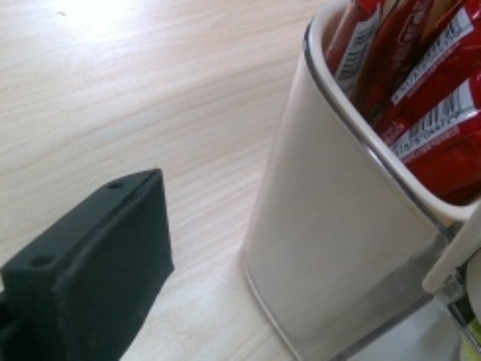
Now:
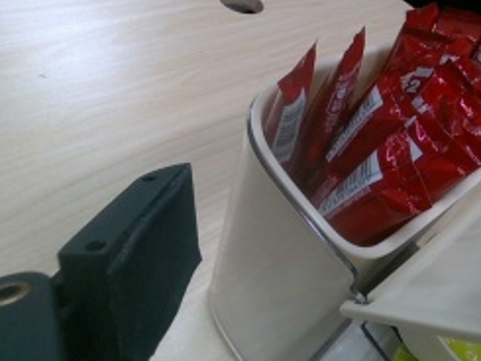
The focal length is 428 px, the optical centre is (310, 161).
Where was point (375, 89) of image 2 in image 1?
[462, 12]
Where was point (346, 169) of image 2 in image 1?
[421, 110]
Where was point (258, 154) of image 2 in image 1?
[319, 83]
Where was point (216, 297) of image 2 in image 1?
[252, 258]
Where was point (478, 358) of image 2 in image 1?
out of view
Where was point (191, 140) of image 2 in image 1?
[222, 87]
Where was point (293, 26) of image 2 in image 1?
out of view
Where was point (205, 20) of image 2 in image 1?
out of view
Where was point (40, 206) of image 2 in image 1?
[60, 153]
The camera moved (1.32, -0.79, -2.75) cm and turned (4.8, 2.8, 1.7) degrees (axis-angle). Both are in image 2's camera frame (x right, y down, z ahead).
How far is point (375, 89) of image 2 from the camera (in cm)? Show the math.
Same point in image 1: (462, 12)
Lens distortion: small
With the camera's turn undone = (462, 12) rotated by (-4.8, -2.8, -1.7) degrees = (432, 49)
Disparity in x = 432 − 375 = 57 px
Pixels from centre = 432 − 310 = 122 px
Depth = (focal length × move right − pixels from centre × move ahead) / disparity = (428 × 1.32 − 122 × (-2.75)) / 57 = (564.96 − (-335.5)) / 57 = 900.46 / 57 = 15.8 cm
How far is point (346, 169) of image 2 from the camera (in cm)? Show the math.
Same point in image 1: (421, 110)
Lens distortion: small
With the camera's turn undone = (421, 110) rotated by (-4.8, -2.8, -1.7) degrees = (397, 144)
Disparity in x = 397 − 346 = 51 px
Pixels from centre = 397 − 310 = 87 px
Depth = (focal length × move right − pixels from centre × move ahead) / disparity = (428 × 1.32 − 87 × (-2.75)) / 51 = (564.96 − (-239.25)) / 51 = 804.21 / 51 = 15.8 cm
